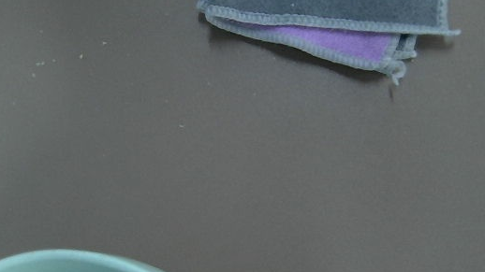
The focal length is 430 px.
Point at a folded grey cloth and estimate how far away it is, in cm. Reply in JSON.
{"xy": [325, 14], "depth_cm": 23.6}
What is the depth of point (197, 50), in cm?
25.7
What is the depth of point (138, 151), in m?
0.262
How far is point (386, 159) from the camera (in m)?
0.238
